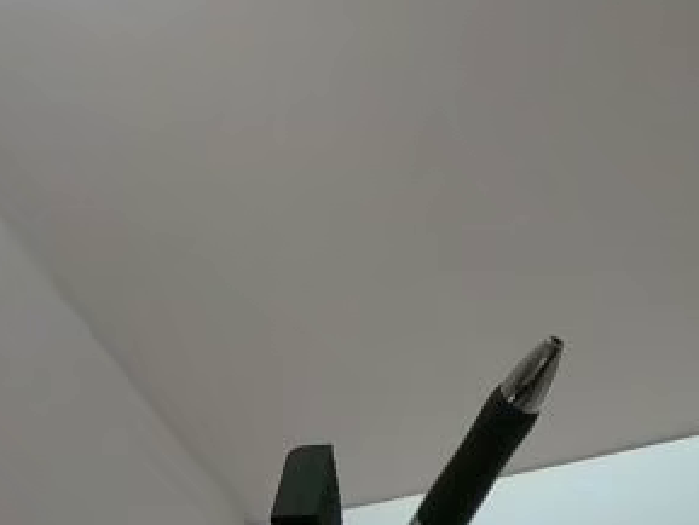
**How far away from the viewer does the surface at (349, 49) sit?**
55.3 cm

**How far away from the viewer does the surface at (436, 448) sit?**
72.3 cm

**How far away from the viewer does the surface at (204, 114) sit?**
66.2 cm

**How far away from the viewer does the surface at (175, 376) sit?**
90.2 cm

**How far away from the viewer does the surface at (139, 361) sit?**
92.7 cm

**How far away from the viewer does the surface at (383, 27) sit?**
52.8 cm

